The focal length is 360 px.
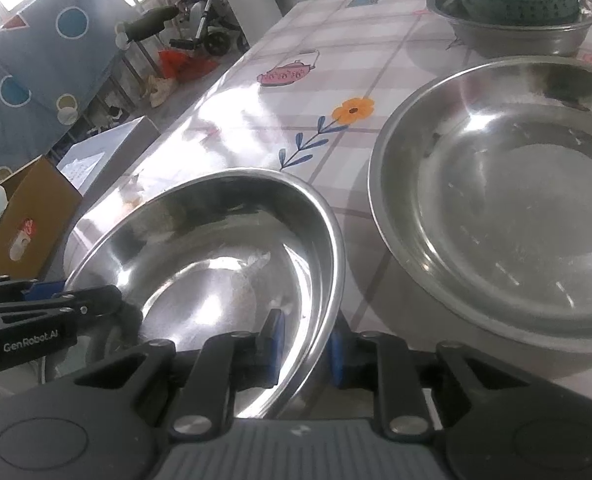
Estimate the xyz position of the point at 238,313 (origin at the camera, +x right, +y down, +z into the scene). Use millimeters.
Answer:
(-29, 37, 184)

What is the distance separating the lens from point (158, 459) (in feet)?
0.153

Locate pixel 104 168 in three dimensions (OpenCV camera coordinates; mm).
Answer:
(-385, -141, 659)

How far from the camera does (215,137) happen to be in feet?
1.136

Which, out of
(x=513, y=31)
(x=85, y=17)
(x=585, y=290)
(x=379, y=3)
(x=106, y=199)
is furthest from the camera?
(x=85, y=17)

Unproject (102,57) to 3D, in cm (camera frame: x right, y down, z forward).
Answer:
(-121.9, -113.3, 186.4)

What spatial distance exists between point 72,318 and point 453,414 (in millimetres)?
172

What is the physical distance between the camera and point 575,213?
0.151 meters

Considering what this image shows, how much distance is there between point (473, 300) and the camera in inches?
5.92

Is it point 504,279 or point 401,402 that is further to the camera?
point 504,279

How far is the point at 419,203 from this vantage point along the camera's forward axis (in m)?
0.193

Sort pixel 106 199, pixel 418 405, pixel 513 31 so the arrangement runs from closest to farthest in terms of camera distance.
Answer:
pixel 418 405 < pixel 513 31 < pixel 106 199

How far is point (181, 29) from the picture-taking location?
1846 mm

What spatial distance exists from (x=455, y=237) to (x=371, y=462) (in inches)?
5.91

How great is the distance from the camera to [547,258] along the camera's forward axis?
5.75 inches

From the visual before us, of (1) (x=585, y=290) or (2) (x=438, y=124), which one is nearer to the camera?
(1) (x=585, y=290)

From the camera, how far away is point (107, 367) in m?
0.076

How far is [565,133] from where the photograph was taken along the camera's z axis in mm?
181

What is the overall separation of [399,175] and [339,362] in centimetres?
13.0

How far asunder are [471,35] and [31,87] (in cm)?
225.8

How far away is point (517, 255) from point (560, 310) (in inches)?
1.40

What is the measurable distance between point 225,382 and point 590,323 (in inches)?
5.88

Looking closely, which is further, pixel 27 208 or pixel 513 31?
pixel 27 208
